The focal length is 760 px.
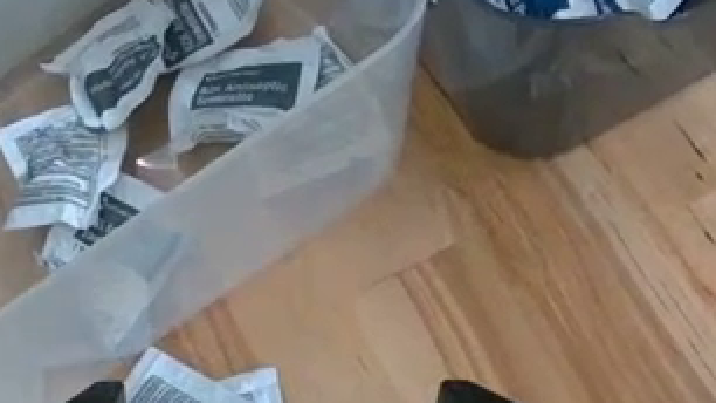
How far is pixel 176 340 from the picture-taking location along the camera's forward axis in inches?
9.51

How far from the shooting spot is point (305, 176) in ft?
0.692

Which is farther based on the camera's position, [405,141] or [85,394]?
[405,141]

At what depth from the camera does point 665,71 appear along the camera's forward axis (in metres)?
0.234

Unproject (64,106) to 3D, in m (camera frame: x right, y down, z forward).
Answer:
(-0.106, -0.035, 0.267)

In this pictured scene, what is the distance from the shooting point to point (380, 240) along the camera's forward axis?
0.249 metres

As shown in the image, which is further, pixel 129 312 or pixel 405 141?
pixel 405 141

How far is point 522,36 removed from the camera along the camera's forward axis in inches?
7.53

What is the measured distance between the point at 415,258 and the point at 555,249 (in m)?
0.041

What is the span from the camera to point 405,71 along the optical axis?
20.0 cm

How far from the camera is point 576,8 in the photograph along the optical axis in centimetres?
25.2

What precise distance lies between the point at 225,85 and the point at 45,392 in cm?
11.9

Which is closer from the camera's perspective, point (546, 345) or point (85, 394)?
point (85, 394)

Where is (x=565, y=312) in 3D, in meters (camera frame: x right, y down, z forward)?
(0.059, 0.033, 0.234)

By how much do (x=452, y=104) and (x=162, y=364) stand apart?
127 millimetres

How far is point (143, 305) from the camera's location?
0.709 ft

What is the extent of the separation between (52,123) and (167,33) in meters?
0.052
